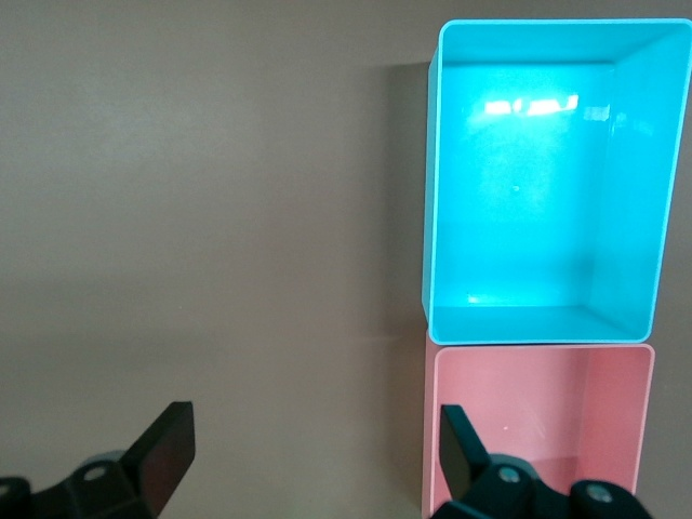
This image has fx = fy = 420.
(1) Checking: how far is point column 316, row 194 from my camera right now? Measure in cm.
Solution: That's 51.2 cm.
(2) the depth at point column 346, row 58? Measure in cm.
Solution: Looks like 48.1 cm.
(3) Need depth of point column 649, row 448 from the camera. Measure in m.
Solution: Estimated at 0.582 m.
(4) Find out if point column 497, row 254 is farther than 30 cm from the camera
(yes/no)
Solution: Yes.
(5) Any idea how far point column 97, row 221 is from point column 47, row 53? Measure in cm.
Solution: Just about 19.7 cm.
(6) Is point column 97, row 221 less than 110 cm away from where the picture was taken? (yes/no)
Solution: Yes.
